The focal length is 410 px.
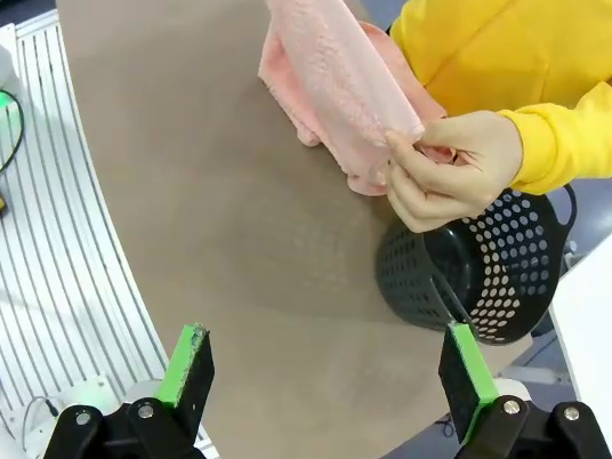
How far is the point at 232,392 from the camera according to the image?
1.872 ft

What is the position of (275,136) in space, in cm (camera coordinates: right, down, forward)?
(-5.0, -15.4, 67.2)

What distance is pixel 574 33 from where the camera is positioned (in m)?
0.454

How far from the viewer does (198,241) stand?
606 mm

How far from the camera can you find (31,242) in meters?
0.666

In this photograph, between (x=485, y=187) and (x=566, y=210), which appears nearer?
(x=485, y=187)

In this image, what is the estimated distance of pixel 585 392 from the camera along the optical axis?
2.395 ft

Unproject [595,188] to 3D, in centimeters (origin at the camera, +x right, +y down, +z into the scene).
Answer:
(174.6, -24.2, 206.4)

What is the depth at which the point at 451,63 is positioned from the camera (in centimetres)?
65.2

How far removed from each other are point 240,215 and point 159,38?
0.364 meters

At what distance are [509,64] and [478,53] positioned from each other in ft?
0.186

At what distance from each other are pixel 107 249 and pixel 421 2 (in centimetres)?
74.6

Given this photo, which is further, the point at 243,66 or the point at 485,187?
the point at 243,66

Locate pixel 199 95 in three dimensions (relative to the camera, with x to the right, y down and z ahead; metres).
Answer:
(-0.180, -0.225, 0.656)

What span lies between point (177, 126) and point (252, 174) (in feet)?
0.486

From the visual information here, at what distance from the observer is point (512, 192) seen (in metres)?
0.565

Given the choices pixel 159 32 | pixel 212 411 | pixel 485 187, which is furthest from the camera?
pixel 159 32

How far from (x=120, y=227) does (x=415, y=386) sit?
532mm

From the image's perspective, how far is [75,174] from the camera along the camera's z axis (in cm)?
71.4

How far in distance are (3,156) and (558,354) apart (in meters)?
2.246

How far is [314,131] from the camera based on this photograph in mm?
641

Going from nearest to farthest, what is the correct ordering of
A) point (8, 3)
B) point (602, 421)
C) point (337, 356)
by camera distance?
point (337, 356), point (602, 421), point (8, 3)
